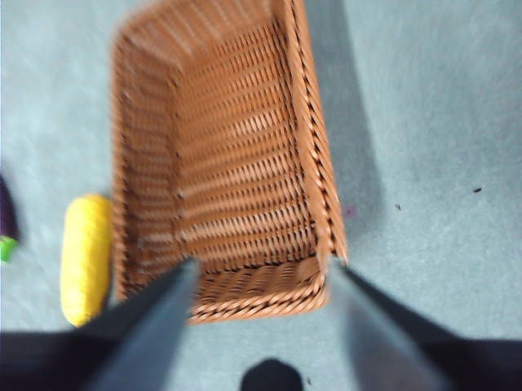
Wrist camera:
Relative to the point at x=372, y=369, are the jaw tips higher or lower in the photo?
Higher

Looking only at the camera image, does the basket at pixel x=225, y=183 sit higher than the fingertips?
Yes

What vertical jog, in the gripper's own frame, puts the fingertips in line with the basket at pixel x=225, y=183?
Down 0.039 metres

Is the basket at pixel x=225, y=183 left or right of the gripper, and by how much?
Left 0.038 metres

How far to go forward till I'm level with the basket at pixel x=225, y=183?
0.199 metres

